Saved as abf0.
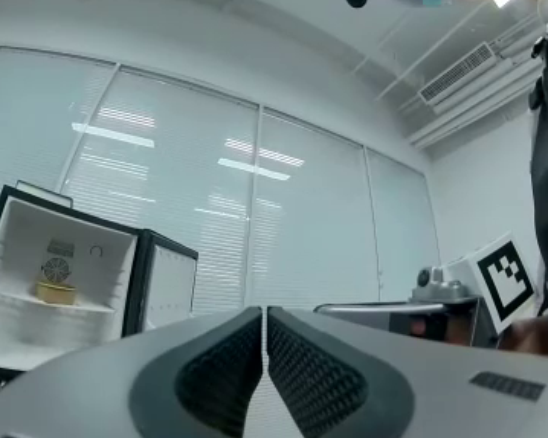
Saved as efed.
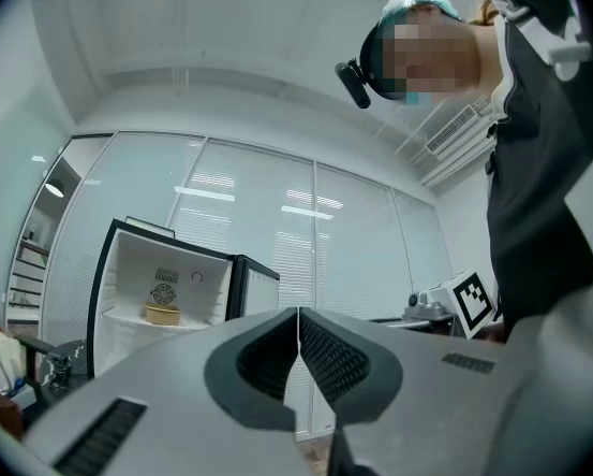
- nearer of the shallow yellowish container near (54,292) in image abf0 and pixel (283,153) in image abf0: The shallow yellowish container near (54,292) in image abf0.
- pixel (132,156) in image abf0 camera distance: 1.15 meters.
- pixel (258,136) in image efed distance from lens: 1.47 meters.
